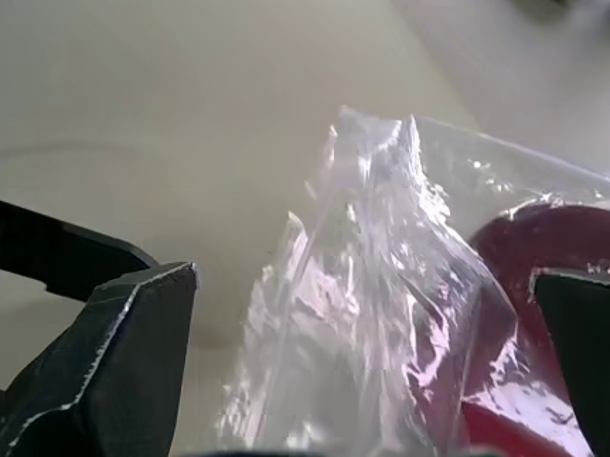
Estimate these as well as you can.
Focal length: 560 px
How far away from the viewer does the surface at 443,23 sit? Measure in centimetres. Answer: 42.6 cm
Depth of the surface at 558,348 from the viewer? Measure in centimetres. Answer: 9.5 cm
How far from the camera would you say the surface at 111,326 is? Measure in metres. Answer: 0.071 m
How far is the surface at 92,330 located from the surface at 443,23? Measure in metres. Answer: 0.416 m
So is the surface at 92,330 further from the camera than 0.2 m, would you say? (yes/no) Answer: no
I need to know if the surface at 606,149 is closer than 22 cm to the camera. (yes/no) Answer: no
